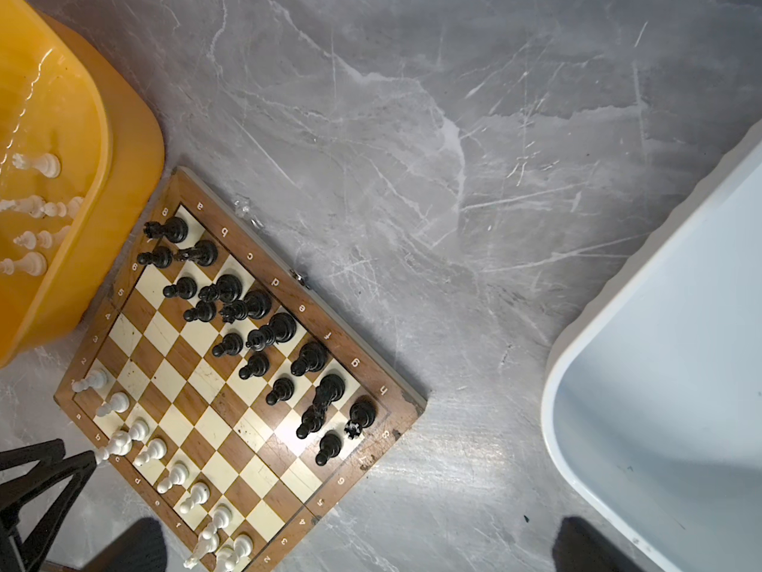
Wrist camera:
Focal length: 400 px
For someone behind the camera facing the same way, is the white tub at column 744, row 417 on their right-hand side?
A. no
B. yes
B.
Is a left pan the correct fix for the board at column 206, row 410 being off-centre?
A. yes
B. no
A.
